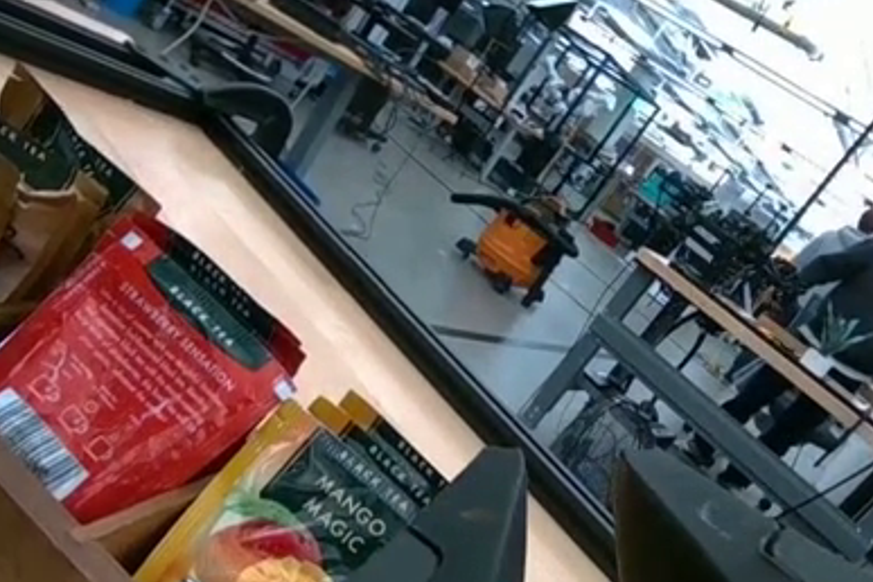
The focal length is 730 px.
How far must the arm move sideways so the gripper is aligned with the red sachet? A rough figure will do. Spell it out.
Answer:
one hundred eight millimetres to the left
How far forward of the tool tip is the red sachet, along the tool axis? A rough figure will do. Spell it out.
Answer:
seventy-eight millimetres
